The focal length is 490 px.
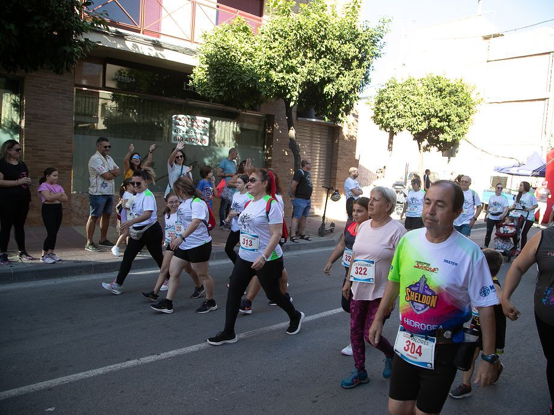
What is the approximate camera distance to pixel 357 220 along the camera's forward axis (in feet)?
15.7

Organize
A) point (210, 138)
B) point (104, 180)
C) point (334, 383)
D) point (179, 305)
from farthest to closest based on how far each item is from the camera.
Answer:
1. point (210, 138)
2. point (104, 180)
3. point (179, 305)
4. point (334, 383)

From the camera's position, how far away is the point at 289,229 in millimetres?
12777

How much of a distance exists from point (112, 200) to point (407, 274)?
781cm

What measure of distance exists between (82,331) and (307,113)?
11.8 meters

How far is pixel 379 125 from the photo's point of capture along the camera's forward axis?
22344 millimetres

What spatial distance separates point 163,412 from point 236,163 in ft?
31.3

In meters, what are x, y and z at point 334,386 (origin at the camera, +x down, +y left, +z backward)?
(1.53, -0.49, -4.16)

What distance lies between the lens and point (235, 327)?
5.51m

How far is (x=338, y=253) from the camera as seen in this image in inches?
197

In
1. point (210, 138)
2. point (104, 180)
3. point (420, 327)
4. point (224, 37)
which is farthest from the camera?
point (210, 138)

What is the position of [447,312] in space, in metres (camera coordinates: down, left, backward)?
(0.57, -0.93, -2.63)

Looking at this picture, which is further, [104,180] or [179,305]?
[104,180]

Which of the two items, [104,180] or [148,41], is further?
[148,41]

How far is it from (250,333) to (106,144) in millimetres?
5591

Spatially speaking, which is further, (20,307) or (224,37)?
(224,37)

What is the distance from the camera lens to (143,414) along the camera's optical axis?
11.5ft

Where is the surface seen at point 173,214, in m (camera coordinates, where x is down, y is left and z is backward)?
(0.09, 1.28, -6.07)

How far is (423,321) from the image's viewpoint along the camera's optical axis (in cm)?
269

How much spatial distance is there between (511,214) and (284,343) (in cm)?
791

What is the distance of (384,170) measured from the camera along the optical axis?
24.7 meters

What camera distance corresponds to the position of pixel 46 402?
3.66m

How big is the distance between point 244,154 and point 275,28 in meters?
4.56
